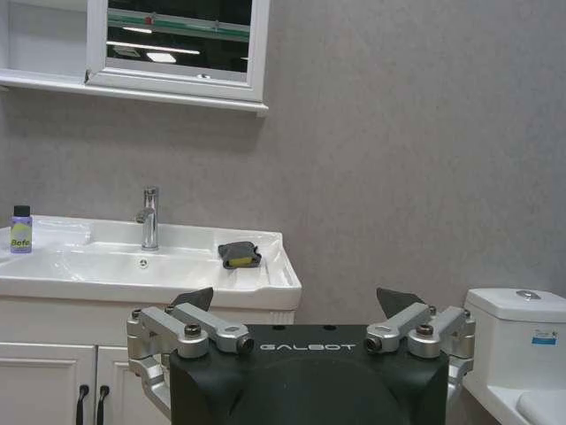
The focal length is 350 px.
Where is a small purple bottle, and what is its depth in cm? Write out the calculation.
Position in the image: (22, 230)
Edges: (21, 205), (21, 252)
Size in pixels = 252 - 205 = 47 px
Real size ≈ 11.9 cm
Depth = focal length · real size / size in pixels = 350 · 11.9 / 47 = 88.6 cm
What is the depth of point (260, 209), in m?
1.12
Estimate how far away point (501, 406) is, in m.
1.01
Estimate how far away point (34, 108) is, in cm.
101.9
